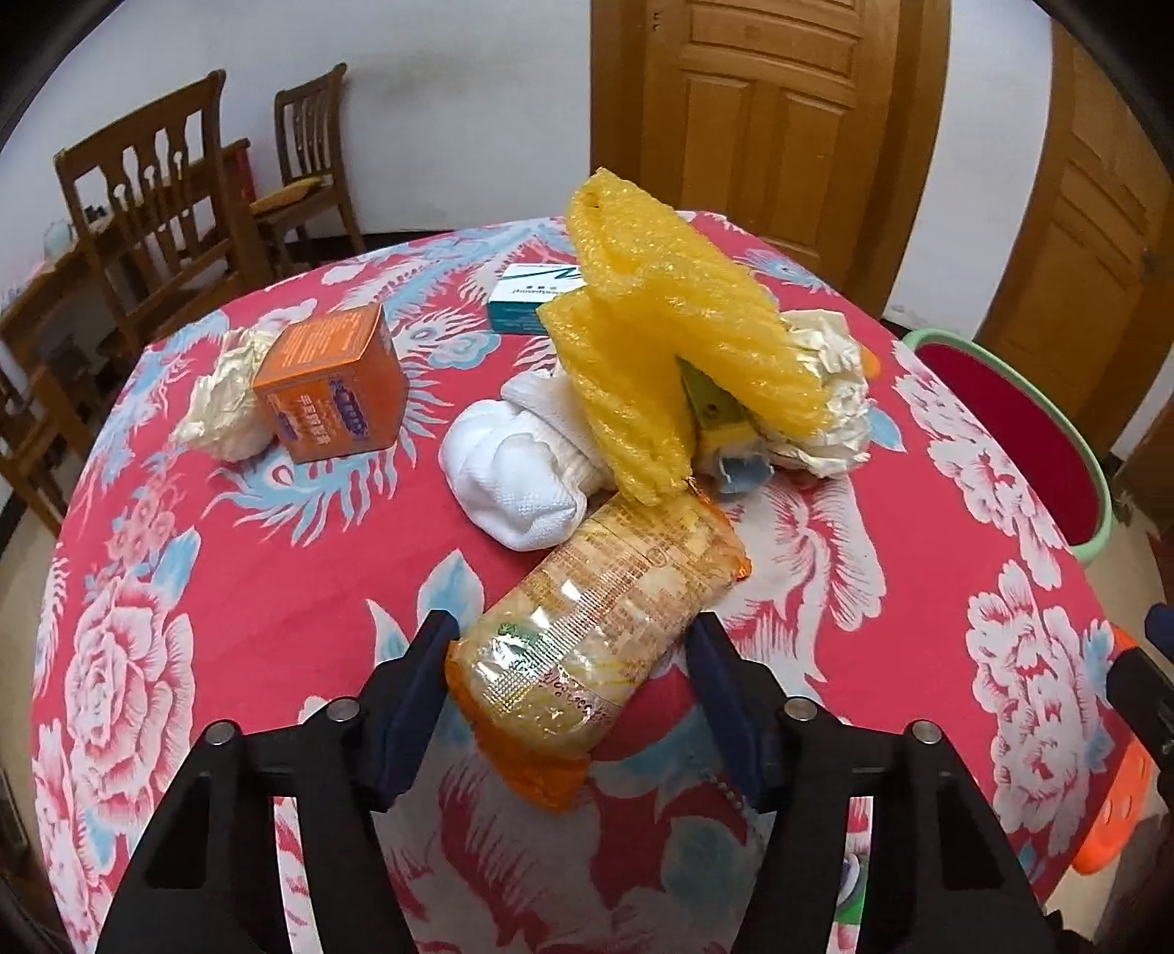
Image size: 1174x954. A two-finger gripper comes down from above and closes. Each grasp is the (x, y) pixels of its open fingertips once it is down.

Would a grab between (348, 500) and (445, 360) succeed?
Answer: No

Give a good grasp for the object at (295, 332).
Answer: [[321, 463], [409, 340]]

